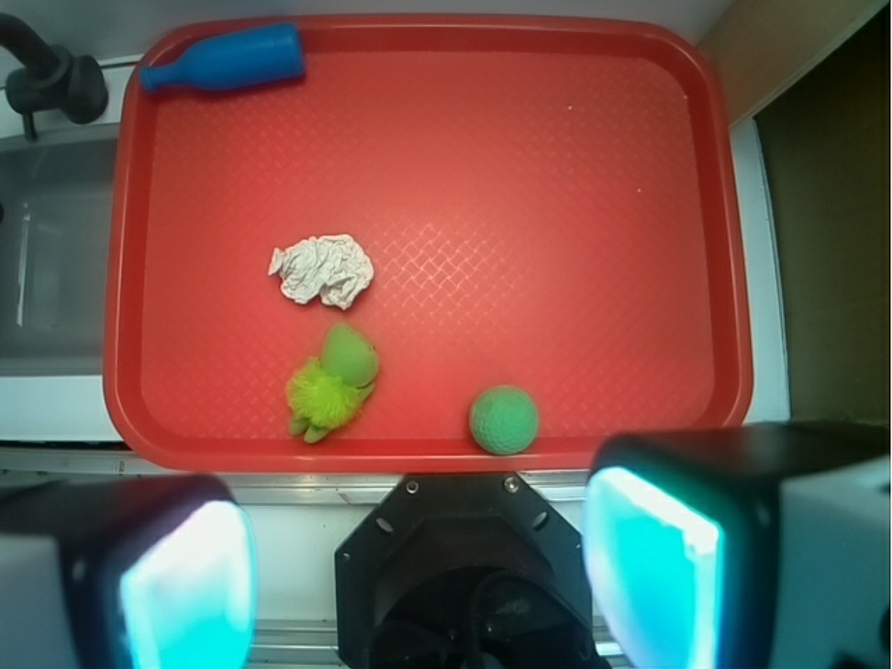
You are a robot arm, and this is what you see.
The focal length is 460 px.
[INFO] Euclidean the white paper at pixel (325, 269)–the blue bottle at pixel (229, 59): 16 centimeters.
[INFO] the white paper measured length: 7 centimeters.
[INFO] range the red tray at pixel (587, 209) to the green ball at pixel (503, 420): 15 centimeters.
